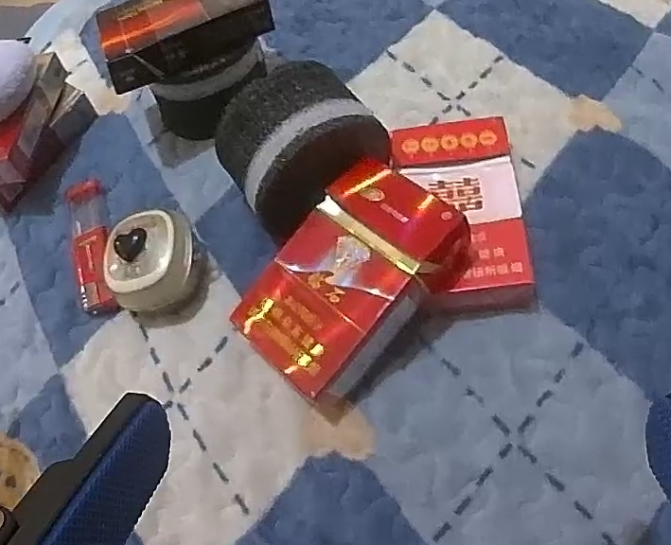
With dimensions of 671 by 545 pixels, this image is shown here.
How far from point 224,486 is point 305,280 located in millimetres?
105

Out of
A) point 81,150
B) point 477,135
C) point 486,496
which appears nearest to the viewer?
point 486,496

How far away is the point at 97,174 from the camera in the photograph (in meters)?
0.372

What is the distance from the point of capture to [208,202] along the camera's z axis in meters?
0.343

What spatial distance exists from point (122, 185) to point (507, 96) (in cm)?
25.3

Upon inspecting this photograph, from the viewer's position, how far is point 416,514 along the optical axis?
239 millimetres

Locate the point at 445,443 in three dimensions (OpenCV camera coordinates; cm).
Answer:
(4.8, 7.7, 25.2)

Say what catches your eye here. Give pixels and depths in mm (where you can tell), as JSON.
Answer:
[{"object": "flat red packet", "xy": [471, 199]}, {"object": "red carton", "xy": [344, 284], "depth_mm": 257}]

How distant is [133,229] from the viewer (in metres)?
0.294

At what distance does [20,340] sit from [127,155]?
14.0 centimetres

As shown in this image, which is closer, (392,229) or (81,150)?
(392,229)

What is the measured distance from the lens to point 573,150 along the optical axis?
31.5 cm

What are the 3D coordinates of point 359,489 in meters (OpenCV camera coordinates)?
(0.009, 0.097, 0.249)

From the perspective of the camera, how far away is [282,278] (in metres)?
0.271

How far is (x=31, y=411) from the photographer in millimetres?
297

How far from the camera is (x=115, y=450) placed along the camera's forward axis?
0.093 metres

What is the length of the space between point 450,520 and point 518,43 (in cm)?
30.7

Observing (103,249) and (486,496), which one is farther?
(103,249)
